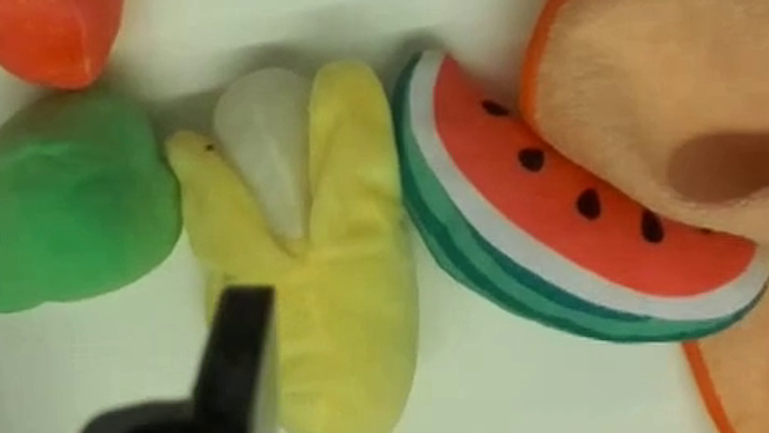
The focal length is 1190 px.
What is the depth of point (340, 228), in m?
0.357
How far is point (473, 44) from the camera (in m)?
0.387
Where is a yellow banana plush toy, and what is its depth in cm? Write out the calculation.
Location: (293, 212)
Edges: (208, 276), (408, 247)
Size in the image = sqrt((408 - 208)**2 + (276 - 247)**2) = 202 px
Physical size ~ 6.3 cm
Distance = focal length * physical size / size in the image = 1190 * 6.3 / 202 = 37.1 cm
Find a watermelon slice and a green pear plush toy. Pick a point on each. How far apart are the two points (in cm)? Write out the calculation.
Watermelon slice: pixel (545, 240), depth ~ 35.6 cm
Green pear plush toy: pixel (62, 231), depth ~ 34.5 cm
Offset in the image plane ~ 14.1 cm
Depth offset = 35.6 - 34.5 = 1.1 cm
Straight-line distance = sqrt(offset in the image plane**2 + depth offset**2) = sqrt(14.1**2 + 1.1**2) = 14.1 cm
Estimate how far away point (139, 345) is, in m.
0.421
